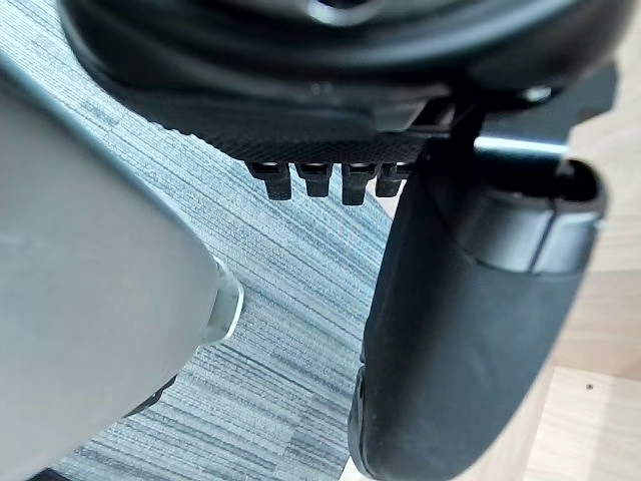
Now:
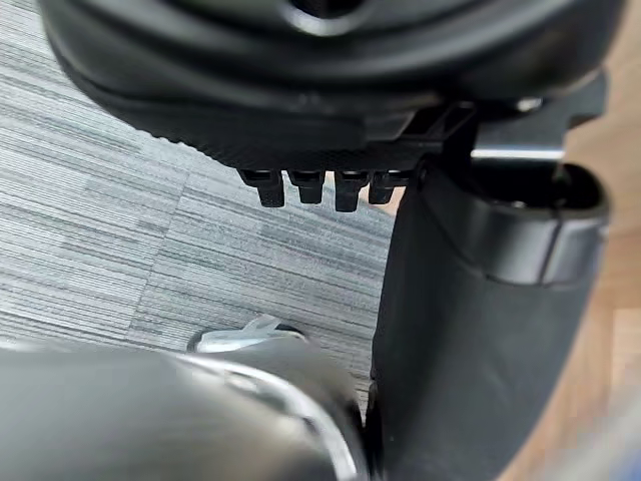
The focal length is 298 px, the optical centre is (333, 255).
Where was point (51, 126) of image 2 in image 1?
out of view
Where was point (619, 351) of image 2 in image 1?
[552, 405]
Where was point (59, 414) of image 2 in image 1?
out of view
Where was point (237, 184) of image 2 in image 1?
hidden
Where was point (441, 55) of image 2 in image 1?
moved
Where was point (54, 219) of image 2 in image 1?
out of view
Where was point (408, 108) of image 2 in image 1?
on the gripper
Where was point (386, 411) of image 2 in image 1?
on the gripper
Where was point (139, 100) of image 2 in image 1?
on the gripper
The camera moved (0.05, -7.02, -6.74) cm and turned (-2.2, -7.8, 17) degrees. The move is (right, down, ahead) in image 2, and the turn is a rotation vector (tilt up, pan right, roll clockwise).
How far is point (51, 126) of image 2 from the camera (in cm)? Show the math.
Same point in image 1: out of view, so can't triangulate
Estimated depth ≈ 51.8 cm
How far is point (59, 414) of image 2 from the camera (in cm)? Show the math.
Same point in image 1: out of view, so can't triangulate
Estimated depth ≈ 6.9 cm
